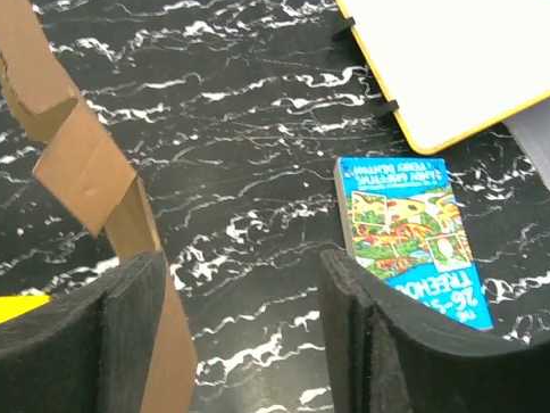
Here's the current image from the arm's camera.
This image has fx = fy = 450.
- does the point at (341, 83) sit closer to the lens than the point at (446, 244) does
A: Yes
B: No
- B
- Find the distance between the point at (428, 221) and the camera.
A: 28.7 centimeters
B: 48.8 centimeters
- B
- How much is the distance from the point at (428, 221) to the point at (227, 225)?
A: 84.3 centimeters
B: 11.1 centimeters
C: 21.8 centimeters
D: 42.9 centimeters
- C
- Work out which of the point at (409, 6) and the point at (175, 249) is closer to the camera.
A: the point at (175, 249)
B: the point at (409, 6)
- A
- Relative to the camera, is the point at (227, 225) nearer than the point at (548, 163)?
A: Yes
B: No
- A
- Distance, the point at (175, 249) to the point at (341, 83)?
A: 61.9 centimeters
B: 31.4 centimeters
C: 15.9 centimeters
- B
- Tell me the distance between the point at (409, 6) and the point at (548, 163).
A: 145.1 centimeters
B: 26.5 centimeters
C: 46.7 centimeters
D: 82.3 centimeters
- B
